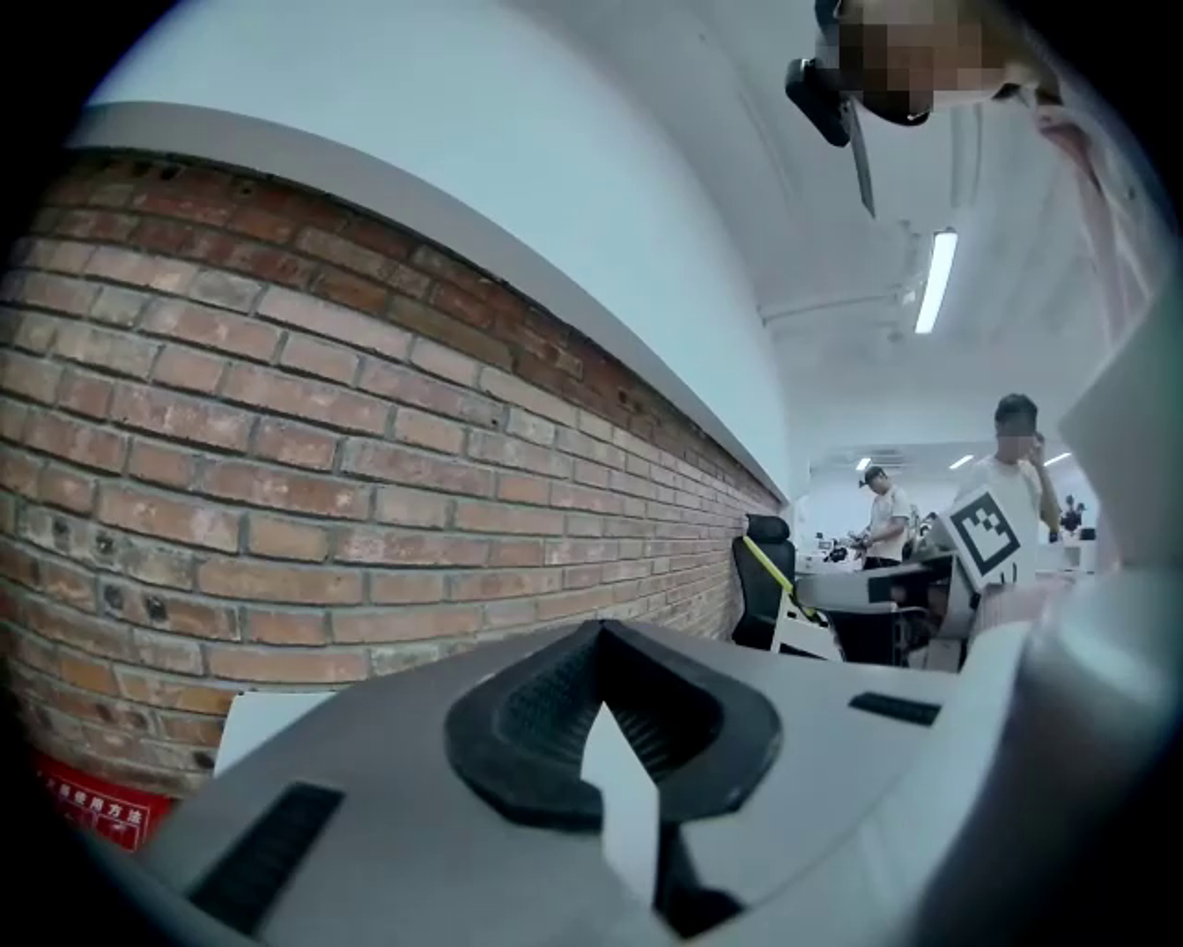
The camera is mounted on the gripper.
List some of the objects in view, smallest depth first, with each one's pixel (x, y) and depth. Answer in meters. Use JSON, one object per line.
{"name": "black office chair", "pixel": [762, 594], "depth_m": 1.308}
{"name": "white desk", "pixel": [804, 563], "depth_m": 2.061}

